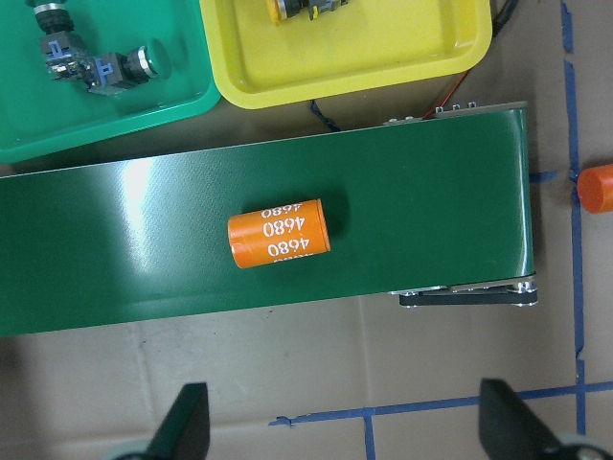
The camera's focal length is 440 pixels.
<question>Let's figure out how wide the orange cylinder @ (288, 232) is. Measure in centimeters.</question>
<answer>4.5</answer>
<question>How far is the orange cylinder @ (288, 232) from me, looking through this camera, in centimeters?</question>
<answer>36.7</answer>
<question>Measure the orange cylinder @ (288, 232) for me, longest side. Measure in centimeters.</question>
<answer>8.1</answer>
